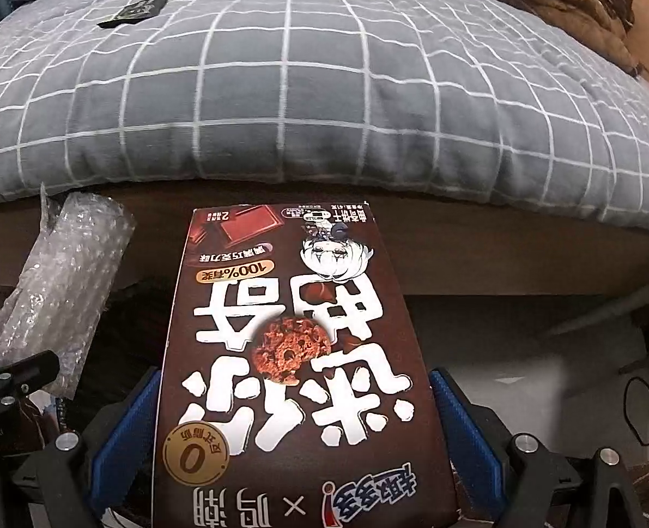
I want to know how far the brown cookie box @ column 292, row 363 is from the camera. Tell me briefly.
The brown cookie box @ column 292, row 363 has a depth from the camera of 105 mm.
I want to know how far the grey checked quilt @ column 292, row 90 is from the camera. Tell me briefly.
The grey checked quilt @ column 292, row 90 has a depth from the camera of 173 mm.
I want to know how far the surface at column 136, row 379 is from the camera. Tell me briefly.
The surface at column 136, row 379 has a depth from the camera of 429 mm.
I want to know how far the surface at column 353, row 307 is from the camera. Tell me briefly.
The surface at column 353, row 307 has a depth from the camera of 123 mm.
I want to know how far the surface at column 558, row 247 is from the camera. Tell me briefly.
The surface at column 558, row 247 has a depth from the camera of 305 mm.
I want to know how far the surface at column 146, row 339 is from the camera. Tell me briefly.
The surface at column 146, row 339 has a depth from the camera of 400 mm.
